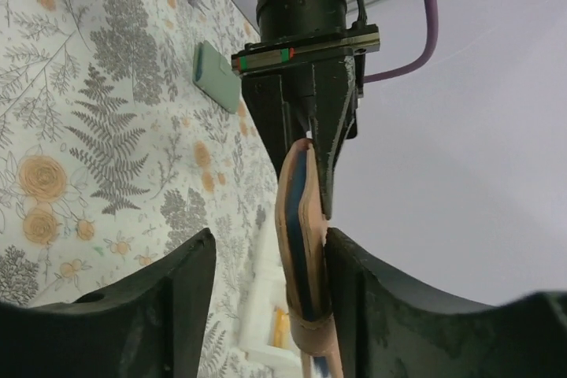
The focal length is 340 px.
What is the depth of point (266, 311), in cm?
57.7
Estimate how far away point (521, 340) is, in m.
0.037
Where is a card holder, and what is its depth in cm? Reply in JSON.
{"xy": [215, 78], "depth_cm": 54.2}
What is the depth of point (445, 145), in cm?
69.7
